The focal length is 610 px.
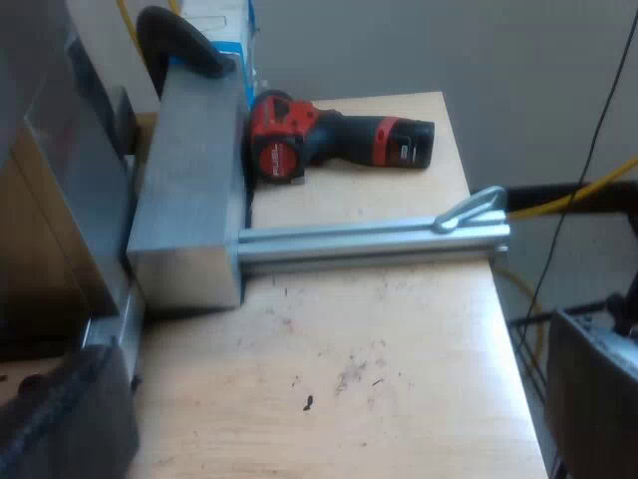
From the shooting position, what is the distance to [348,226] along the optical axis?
1.809 ft

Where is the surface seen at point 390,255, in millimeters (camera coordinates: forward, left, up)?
(548, -56, -5)

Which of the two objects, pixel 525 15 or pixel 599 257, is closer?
pixel 525 15

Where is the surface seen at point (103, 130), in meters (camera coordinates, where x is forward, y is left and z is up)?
(0.464, 0.170, 0.091)

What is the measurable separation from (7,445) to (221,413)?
1.339 feet

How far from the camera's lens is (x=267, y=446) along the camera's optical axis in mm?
444

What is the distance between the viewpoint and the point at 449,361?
0.483 m

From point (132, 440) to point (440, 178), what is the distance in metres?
0.555

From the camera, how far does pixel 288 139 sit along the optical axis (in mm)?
599

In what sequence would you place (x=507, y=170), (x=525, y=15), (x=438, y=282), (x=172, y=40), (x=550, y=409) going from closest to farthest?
(x=550, y=409) < (x=438, y=282) < (x=172, y=40) < (x=525, y=15) < (x=507, y=170)

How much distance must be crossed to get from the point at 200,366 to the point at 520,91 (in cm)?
102.9

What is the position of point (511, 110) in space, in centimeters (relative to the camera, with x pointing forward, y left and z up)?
(131.6, -39.5, 30.1)

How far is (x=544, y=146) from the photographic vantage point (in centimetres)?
139.2

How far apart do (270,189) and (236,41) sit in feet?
0.631

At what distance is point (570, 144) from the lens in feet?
4.563

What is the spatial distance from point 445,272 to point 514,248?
45.14 inches

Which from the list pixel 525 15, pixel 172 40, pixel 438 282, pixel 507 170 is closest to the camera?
pixel 438 282

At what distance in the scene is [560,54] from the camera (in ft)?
4.003

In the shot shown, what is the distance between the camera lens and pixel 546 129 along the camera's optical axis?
53.48 inches

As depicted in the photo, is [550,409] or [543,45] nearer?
[550,409]

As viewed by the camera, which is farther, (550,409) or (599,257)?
(599,257)

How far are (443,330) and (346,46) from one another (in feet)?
2.745

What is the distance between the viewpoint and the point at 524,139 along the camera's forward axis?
4.514 feet
